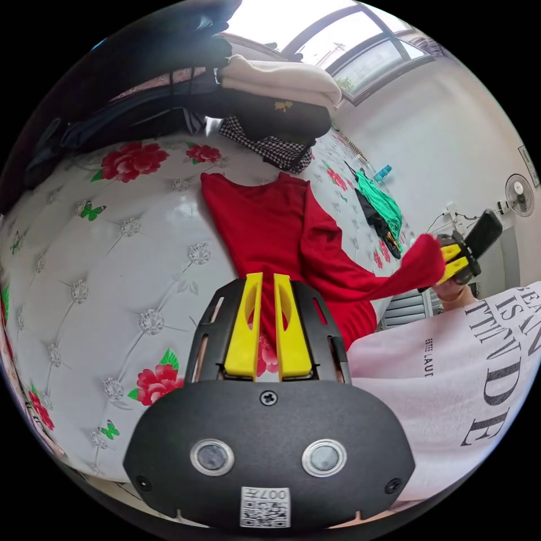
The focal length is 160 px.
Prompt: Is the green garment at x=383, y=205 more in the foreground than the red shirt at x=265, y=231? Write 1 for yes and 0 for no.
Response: 0

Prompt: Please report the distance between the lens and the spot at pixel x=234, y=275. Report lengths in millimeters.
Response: approx. 267 millimetres

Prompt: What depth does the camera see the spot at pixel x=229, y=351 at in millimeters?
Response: approx. 67 millimetres

